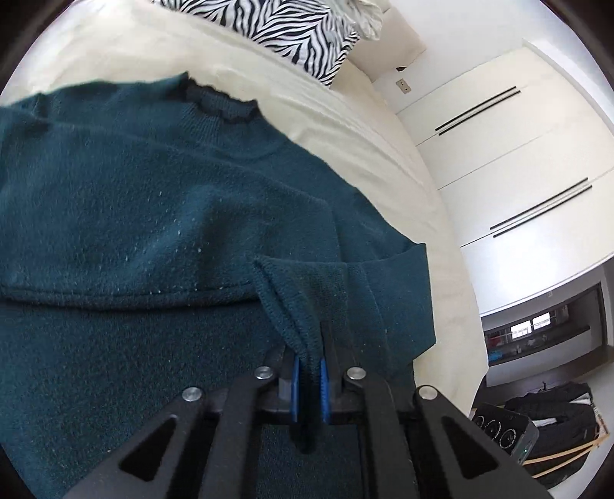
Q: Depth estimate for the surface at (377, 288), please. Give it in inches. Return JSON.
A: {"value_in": 9.2}
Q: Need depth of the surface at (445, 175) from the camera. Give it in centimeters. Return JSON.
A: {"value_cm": 150.7}
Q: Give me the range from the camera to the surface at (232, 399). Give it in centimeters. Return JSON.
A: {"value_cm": 6.2}
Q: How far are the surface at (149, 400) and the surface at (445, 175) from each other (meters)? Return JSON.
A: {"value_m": 1.996}
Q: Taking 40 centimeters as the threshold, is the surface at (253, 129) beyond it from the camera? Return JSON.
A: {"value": false}
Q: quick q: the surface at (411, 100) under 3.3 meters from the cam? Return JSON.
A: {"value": true}
